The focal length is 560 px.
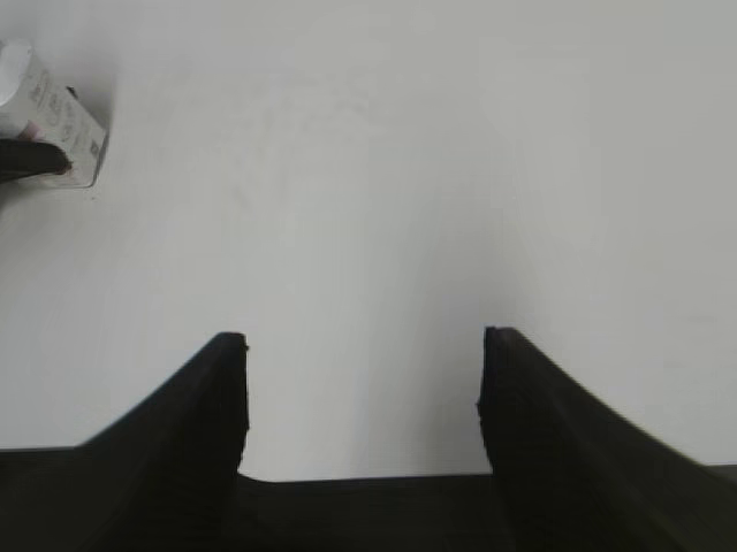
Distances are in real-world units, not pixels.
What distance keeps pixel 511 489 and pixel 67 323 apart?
35.5cm

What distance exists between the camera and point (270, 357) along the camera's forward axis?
358 millimetres

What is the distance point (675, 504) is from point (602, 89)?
16.87 inches

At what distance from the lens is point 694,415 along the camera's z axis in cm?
32.9

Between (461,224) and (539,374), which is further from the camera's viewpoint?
(461,224)

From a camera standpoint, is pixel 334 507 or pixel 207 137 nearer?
pixel 334 507

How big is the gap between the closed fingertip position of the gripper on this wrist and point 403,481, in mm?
228

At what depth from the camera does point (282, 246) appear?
15.43 inches

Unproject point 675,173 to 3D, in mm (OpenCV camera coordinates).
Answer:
(213, -58, 400)

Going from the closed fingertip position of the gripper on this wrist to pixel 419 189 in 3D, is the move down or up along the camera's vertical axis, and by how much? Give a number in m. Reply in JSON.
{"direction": "up", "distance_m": 0.073}

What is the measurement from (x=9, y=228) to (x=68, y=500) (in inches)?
16.43

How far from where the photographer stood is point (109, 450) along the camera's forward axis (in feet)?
0.249

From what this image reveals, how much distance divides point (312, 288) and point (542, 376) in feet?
0.948

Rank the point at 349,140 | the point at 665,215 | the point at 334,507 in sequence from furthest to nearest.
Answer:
the point at 349,140, the point at 665,215, the point at 334,507

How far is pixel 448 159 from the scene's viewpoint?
416mm

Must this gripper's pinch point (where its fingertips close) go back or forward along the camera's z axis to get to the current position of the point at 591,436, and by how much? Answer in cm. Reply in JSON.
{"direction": "back", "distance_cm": 4.2}

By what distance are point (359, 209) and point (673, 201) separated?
0.705 feet

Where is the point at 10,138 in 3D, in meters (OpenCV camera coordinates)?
(-0.233, -0.076, 0.369)

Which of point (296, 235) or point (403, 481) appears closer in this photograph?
point (403, 481)

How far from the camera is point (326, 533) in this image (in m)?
0.314

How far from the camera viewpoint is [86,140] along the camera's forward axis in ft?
1.370

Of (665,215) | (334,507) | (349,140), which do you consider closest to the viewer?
(334,507)

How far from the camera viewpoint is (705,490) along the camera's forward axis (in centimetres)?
6.6

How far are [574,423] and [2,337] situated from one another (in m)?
0.400

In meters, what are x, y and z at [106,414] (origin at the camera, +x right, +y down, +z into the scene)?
(-0.162, 0.098, 0.349)

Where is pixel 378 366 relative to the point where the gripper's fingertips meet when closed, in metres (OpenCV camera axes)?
(0.006, 0.044, 0.231)

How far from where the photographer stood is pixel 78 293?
0.385 m
